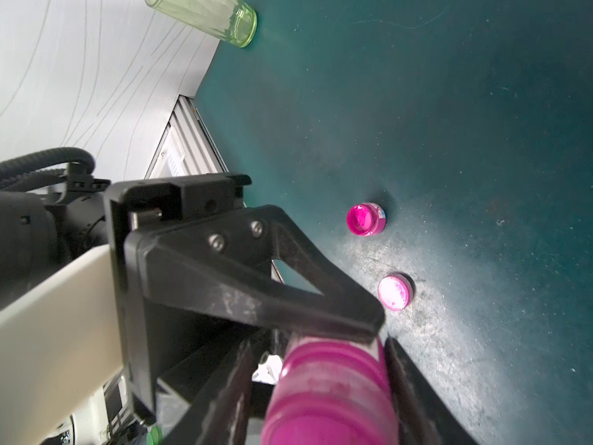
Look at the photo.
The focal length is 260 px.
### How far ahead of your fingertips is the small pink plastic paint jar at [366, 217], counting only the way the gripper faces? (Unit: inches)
6.8 in or so.

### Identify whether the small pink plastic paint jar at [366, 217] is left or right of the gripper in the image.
Hmm, right.

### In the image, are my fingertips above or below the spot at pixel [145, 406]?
In the image, the fingertips are above the spot at pixel [145, 406].

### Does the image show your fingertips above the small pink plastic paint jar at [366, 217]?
No.

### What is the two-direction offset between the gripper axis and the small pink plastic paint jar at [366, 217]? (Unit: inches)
Move the gripper 2.2 in to the right and 1.7 in down.

